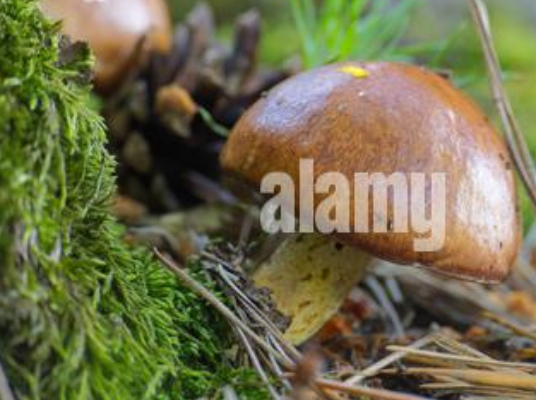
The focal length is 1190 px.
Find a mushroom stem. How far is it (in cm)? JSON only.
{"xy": [310, 281], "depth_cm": 21.8}
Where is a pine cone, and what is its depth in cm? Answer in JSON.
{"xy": [184, 111], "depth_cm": 26.3}
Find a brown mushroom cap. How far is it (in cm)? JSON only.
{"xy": [393, 144], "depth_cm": 19.8}
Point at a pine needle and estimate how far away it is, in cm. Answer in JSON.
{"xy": [523, 146], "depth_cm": 23.2}
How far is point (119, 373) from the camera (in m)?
0.18
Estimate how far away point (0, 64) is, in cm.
17.9
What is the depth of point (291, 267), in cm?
21.7
